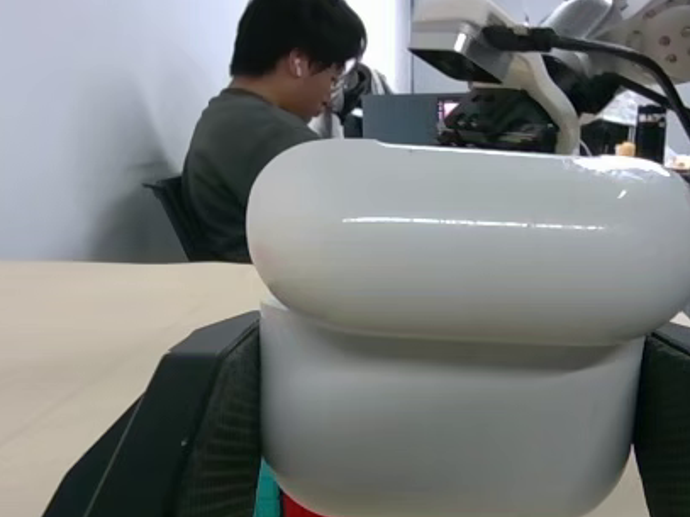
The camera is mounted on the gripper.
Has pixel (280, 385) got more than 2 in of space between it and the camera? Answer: Yep
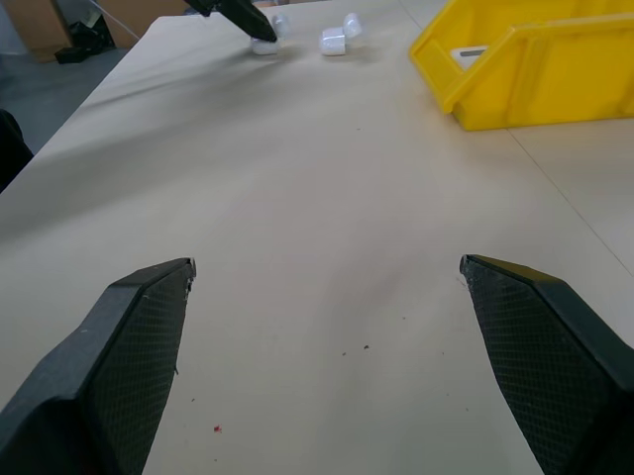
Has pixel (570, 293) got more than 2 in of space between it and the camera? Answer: Yep
